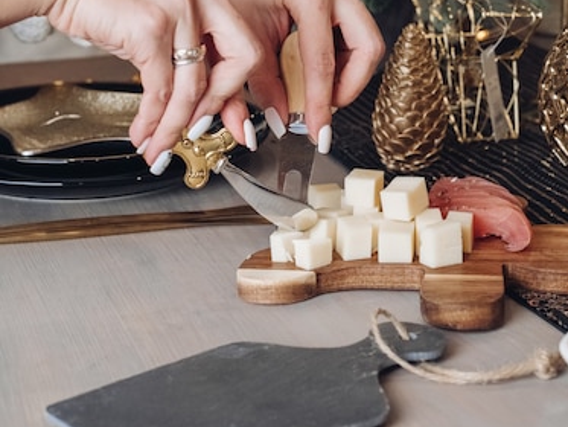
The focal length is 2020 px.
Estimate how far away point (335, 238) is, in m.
1.399
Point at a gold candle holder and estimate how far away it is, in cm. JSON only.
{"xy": [477, 23], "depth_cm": 172.5}
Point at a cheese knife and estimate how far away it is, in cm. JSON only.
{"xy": [297, 128], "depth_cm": 152.5}
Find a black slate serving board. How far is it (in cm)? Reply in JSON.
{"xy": [238, 409], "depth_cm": 120.7}
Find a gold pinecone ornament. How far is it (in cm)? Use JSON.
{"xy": [410, 104], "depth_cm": 160.1}
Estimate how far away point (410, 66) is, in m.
1.605
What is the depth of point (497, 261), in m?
1.373
